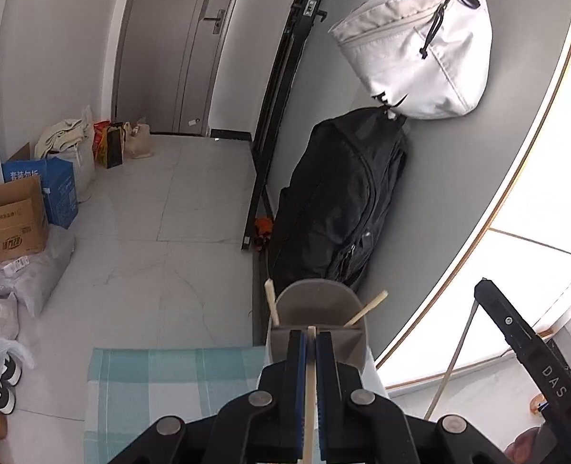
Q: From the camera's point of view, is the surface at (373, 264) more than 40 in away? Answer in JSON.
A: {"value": false}
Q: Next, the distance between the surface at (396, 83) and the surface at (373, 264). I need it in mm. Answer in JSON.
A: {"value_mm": 366}
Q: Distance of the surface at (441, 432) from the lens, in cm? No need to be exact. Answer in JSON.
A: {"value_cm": 5}
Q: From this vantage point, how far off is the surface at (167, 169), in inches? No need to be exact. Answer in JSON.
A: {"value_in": 67}
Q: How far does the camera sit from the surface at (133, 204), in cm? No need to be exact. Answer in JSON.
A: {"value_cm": 133}
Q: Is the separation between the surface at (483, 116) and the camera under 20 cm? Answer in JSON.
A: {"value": false}
